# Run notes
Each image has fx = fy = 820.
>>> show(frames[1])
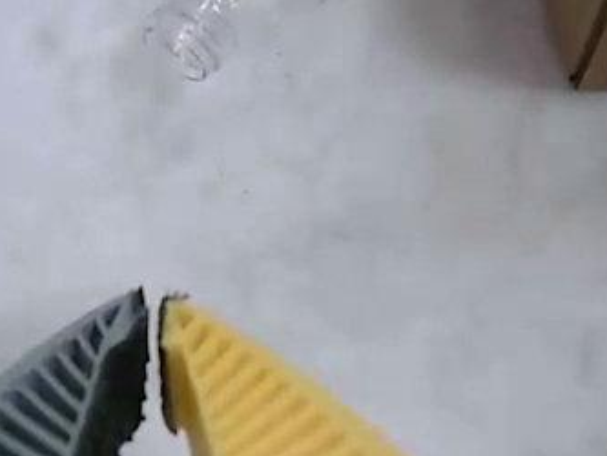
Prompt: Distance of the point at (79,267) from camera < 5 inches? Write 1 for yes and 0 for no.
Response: 0

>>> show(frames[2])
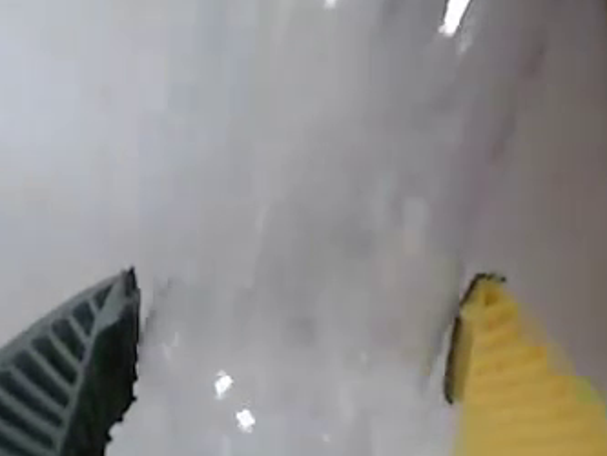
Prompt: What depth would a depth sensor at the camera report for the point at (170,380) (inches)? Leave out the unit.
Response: 5.8

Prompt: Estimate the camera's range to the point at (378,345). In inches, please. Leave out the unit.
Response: 5.8

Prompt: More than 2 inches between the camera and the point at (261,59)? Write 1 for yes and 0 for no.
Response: 1

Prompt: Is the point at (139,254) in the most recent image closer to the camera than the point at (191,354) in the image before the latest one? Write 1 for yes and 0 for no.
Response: 0

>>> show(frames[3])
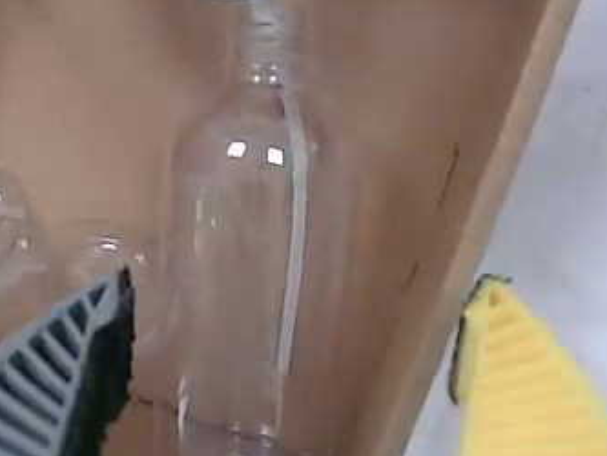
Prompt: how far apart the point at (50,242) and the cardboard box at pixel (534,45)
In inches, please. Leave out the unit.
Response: 5.1

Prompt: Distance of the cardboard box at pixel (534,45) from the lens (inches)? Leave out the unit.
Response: 5.1

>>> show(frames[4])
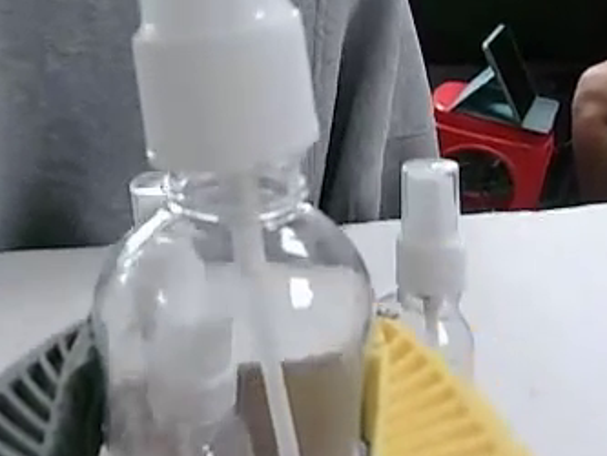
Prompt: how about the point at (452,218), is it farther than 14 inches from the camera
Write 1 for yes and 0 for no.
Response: 0

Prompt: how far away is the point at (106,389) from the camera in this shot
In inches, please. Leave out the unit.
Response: 4.6

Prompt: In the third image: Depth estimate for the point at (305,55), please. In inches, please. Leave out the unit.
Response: 7.3

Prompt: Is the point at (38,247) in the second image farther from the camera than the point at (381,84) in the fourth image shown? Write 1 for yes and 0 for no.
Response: 0

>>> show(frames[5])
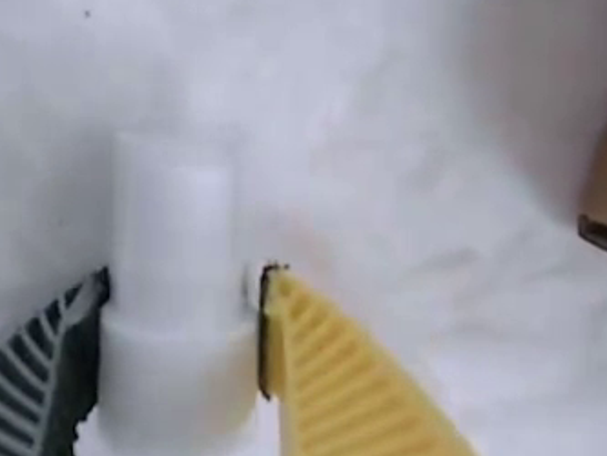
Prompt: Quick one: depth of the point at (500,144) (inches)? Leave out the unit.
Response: 5.5

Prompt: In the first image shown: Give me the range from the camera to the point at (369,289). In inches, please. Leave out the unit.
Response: 7.4

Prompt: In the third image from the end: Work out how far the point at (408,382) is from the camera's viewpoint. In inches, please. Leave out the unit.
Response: 5.9

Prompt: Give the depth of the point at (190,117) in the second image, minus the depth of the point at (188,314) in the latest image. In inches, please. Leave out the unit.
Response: 0.9

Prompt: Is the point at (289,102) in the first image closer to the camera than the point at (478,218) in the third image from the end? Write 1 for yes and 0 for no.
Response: 0

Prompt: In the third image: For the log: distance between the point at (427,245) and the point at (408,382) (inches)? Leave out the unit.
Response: 1.8

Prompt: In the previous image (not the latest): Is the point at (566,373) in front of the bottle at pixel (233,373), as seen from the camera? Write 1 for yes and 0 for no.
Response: 0

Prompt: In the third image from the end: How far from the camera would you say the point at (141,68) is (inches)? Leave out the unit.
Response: 7.6

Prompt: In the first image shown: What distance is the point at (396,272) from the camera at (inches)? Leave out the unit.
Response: 7.5

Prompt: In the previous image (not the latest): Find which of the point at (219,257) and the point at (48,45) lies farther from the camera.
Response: point at (48,45)

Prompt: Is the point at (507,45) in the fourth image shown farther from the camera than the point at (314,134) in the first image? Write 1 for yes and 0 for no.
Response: 1

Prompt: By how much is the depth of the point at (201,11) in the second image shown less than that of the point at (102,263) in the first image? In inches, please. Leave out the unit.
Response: 2.6

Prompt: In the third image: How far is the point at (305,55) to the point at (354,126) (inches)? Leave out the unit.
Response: 0.8

